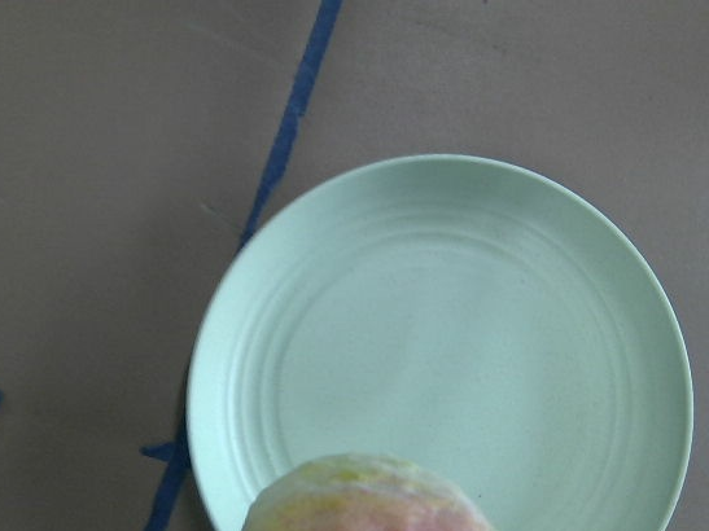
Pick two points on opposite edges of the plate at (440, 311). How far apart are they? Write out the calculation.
Physical span ≈ 22.8 cm
Edges: (202, 323), (691, 427)
Span in pixels = √((691 - 202)² + (427 - 323)²) = 500 px
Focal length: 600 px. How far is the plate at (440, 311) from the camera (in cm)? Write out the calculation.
Depth = focal length · physical span / span in pixels = 600 · 22.8 / 500 = 27.4 cm
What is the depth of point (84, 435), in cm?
28.8
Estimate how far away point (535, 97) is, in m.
0.31
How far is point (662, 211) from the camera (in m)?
0.31
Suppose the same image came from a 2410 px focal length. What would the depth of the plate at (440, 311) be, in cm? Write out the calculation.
Depth = focal length · physical span / span in pixels = 2410 · 22.8 / 500 = 109.9 cm
